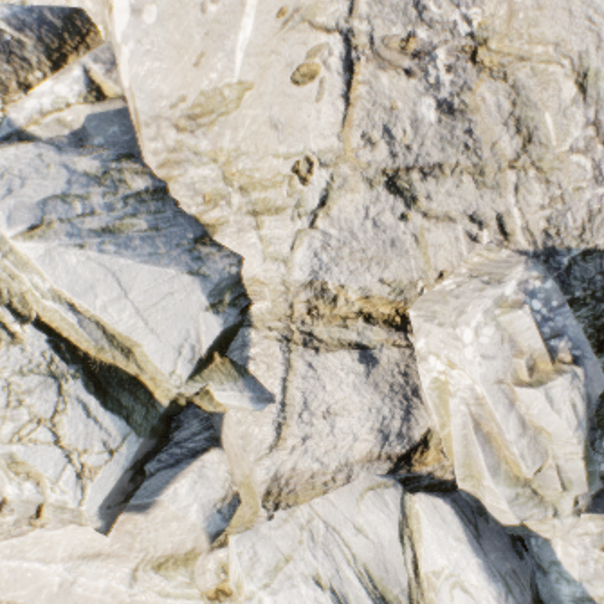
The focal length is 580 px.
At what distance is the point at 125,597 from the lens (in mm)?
9479

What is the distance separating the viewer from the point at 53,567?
9.57 m

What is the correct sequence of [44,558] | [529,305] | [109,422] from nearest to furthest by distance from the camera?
1. [529,305]
2. [109,422]
3. [44,558]

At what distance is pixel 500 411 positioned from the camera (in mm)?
7925

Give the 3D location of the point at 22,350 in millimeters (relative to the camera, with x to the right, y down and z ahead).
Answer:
(-4008, 759, 8907)

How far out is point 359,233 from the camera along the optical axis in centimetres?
922

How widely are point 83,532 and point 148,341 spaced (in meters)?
3.44

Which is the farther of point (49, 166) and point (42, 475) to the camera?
point (49, 166)

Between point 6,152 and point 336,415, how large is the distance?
676cm

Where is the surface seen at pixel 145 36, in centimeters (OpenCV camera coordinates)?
(-254, -436, 1046)

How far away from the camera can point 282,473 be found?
357 inches

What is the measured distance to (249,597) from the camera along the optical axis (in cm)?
879

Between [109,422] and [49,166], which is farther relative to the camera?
[49,166]

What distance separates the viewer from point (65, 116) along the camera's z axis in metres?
10.7

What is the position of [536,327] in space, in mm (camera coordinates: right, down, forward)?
(3282, 362, 7714)

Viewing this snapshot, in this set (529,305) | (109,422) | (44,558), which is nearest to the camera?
(529,305)

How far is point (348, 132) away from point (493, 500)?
20.3ft

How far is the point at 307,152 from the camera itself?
930 cm

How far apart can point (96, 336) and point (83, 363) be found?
48 centimetres

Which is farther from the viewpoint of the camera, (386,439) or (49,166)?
(49,166)

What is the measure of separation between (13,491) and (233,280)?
462 centimetres

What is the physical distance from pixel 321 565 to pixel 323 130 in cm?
678

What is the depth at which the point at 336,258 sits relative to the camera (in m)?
9.18
